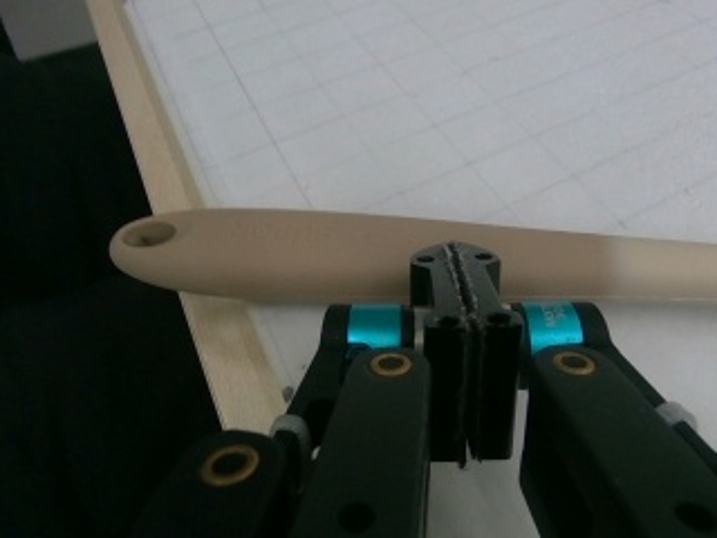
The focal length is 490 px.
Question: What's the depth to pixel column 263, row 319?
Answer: 11.5 cm

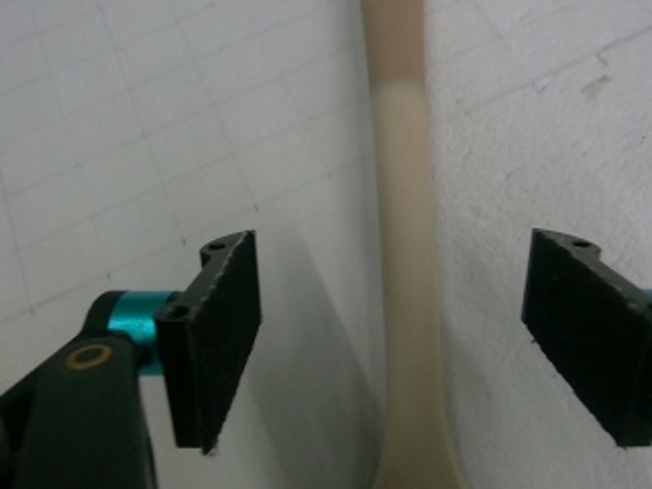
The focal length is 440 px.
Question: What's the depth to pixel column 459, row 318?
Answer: 11.7 cm

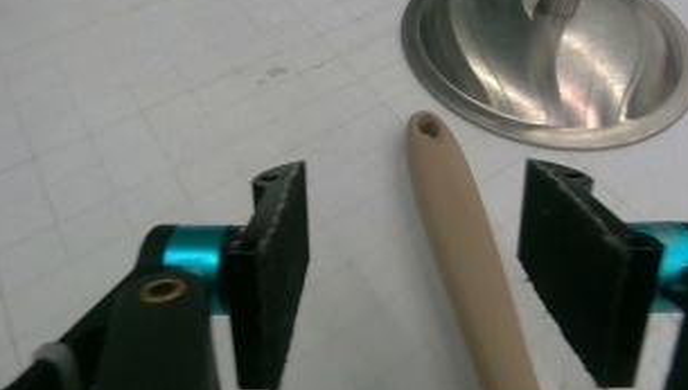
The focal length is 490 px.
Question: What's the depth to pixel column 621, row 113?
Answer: 20.8 cm

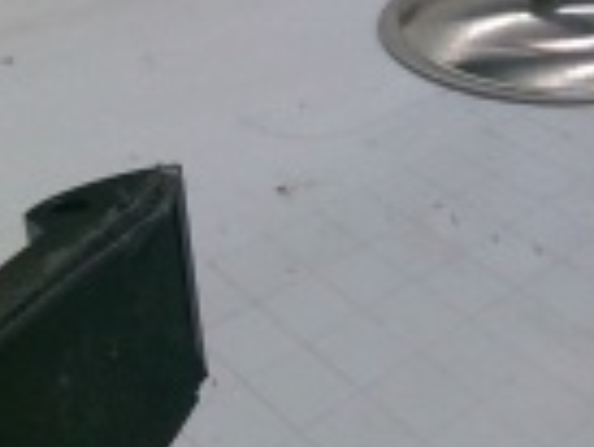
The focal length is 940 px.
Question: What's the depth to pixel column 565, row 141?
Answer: 34.3 cm

